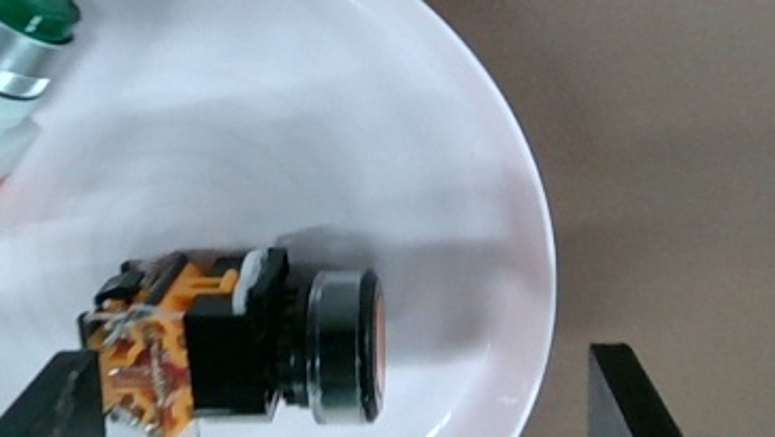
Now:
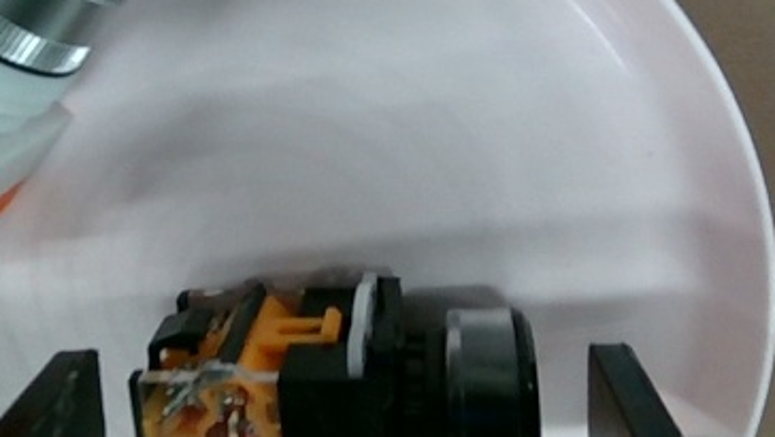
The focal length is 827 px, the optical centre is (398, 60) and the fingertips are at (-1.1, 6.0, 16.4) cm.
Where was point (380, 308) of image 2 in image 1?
[266, 268]
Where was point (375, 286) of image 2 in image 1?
[265, 254]
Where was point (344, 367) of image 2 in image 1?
[230, 307]
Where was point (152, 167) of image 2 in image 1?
[101, 166]
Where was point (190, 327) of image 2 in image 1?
[127, 283]
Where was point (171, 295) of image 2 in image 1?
[117, 262]
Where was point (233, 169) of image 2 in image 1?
[161, 167]
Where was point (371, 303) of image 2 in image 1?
[258, 265]
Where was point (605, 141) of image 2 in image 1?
[437, 144]
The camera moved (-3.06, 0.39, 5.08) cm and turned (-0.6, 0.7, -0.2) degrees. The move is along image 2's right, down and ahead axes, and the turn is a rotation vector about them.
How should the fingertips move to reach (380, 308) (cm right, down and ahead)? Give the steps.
In image 1: (266, 268)
Lens distortion: small
With the camera's turn undone = (266, 268) rotated by (0.6, -0.7, 0.2) degrees = (255, 259)
Disparity in x = 255 − 380 = -125 px
Pixels from centre = 255 − 398 = -143 px
Depth = (focal length × move right − pixels from centre × move ahead) / disparity = (827 × (-3.06) − (-143) × 5.08) / (-125) = (-2530.62 − (-726.44)) / (-125) = -1804.18 / (-125) = 14.4 cm
Right of the camera = (x − centre x) × depth / focal length = (380 − 398) × 14.4 / 827 = -0.3 cm
Down from the camera = (y − centre y) × depth / focal length = (308 − 60) × 14.4 / 827 = 4.3 cm
Offset = (right, down, depth) − fingertips = (-0.3, 4.3, 14.4) − (-1.1, 6.0, 16.4) = (0.8, -1.7, -2.0) cm
Between the fingers? no
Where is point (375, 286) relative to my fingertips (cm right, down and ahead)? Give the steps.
In image 1: (265, 254)
Lens distortion: small
With the camera's turn undone = (265, 254) rotated by (0.6, -0.7, 0.2) degrees = (254, 245)
Disparity in x = 254 − 375 = -121 px
Pixels from centre = 254 − 398 = -144 px
Depth = (focal length × move right − pixels from centre × move ahead) / disparity = (827 × (-3.06) − (-144) × 5.08) / (-121) = (-2530.62 − (-731.52)) / (-121) = -1799.1 / (-121) = 14.9 cm
Right of the camera = (x − centre x) × depth / focal length = (375 − 398) × 14.9 / 827 = -0.4 cm
Down from the camera = (y − centre y) × depth / focal length = (286 − 60) × 14.9 / 827 = 4.1 cm
Offset = (right, down, depth) − fingertips = (-0.4, 4.1, 14.9) − (-1.1, 6.0, 16.4) = (0.7, -1.9, -1.5) cm
Between the fingers? no
